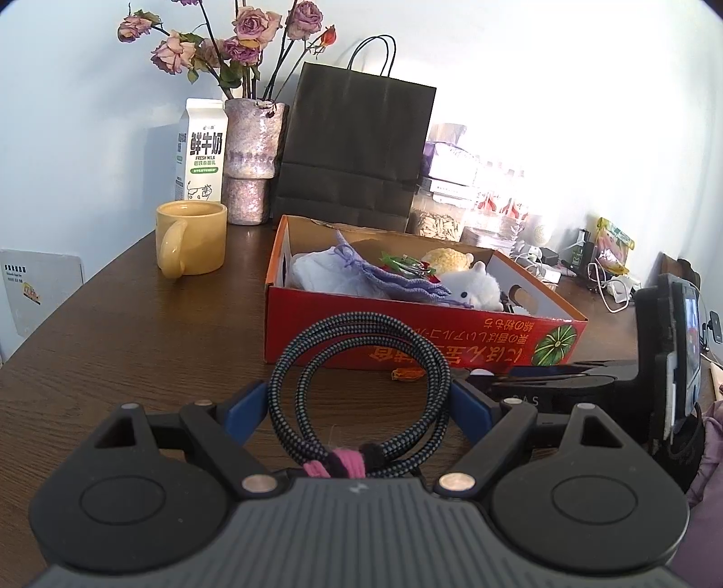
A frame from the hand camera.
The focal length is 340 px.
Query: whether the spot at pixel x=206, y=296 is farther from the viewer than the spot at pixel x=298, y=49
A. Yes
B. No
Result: B. No
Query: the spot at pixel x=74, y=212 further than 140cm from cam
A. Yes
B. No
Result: B. No
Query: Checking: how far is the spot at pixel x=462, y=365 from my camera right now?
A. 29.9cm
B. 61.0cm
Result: A. 29.9cm
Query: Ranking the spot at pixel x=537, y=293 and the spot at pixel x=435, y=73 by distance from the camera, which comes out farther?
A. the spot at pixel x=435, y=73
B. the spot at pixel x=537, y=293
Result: A. the spot at pixel x=435, y=73
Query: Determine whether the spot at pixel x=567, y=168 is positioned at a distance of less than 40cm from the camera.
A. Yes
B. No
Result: B. No
